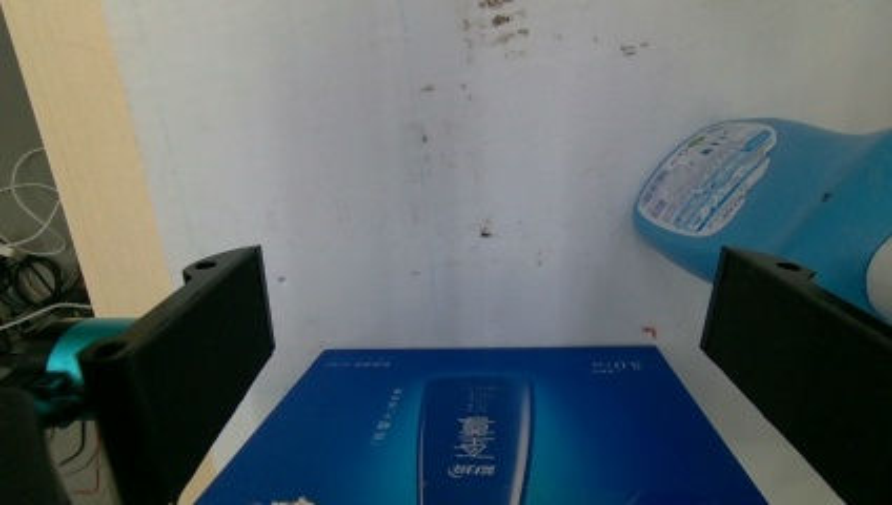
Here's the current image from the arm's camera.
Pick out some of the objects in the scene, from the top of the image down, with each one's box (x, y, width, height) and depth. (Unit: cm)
1. blue plastic bottle: [635, 118, 257, 204], 15.0 cm
2. black cable: [0, 257, 86, 57], 116.0 cm
3. blue box: [200, 347, 566, 158], 24.5 cm

